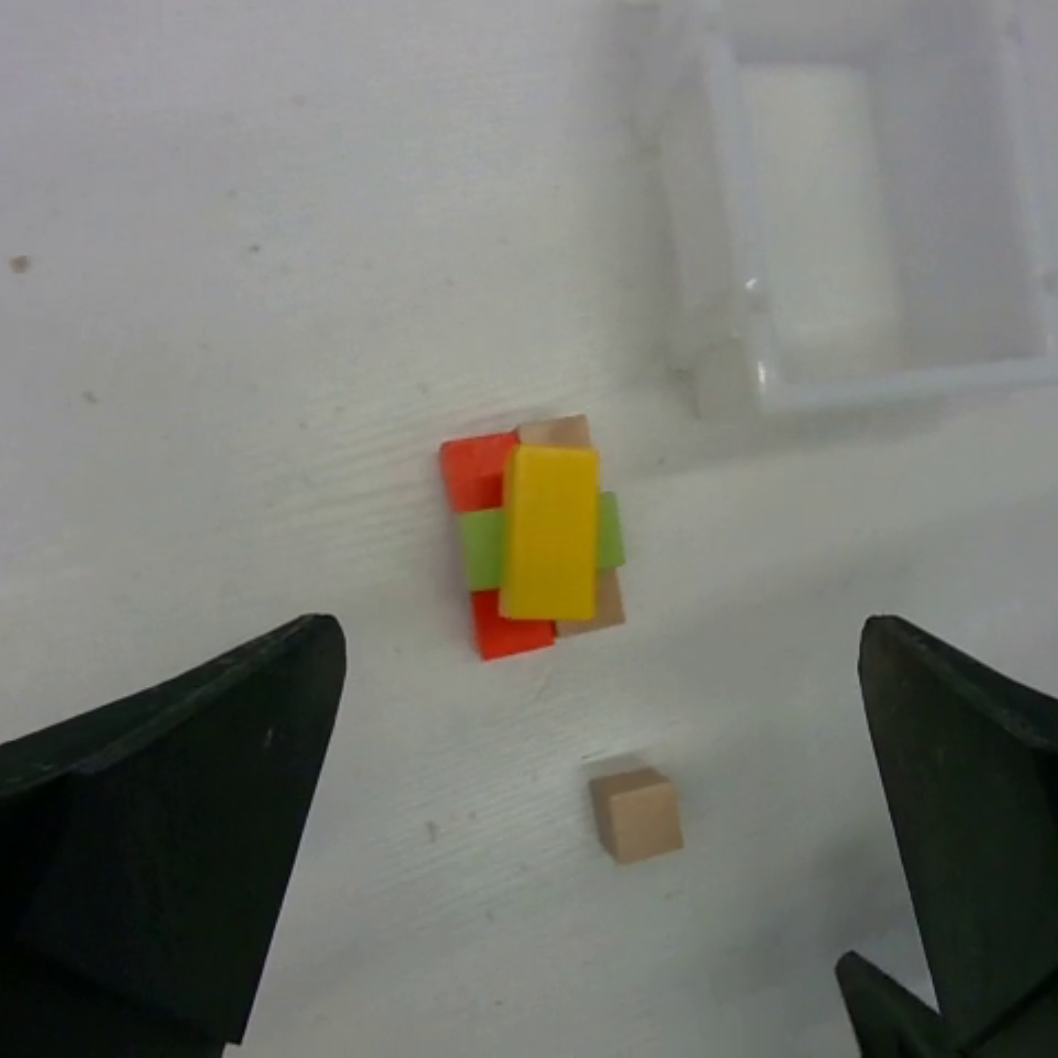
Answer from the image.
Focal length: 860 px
If the red block @ (472, 461) tows the plain brown block @ (633, 803) behind it, which way is the pair heading in the image, right or left?
A) right
B) left
Answer: B
Suppose the photo is turned upside down. Does the plain brown block @ (633, 803) end up nearer the bottom than the lime green bar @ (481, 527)?
A) yes
B) no
Answer: B
If the frame were rotated by one half-turn, where would the red block @ (472, 461) sit relative to the plain brown block @ (633, 803), left or right?
A) right
B) left
Answer: A
Turn the image a quarter turn counterclockwise. Which of the plain brown block @ (633, 803) or the lime green bar would then be further right?
A) the plain brown block
B) the lime green bar
Answer: A
